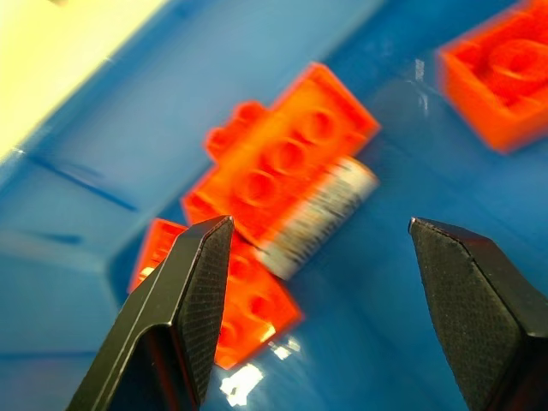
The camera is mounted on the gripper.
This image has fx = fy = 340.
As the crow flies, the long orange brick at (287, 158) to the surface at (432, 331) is 7.3 cm.
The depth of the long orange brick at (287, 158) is 12.6 cm.
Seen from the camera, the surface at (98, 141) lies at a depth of 12.3 cm.
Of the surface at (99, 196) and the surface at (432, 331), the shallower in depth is the surface at (432, 331).
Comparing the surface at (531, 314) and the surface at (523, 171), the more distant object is the surface at (523, 171).
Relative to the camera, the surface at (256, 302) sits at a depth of 11.4 cm.
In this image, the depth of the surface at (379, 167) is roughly 12.3 cm.
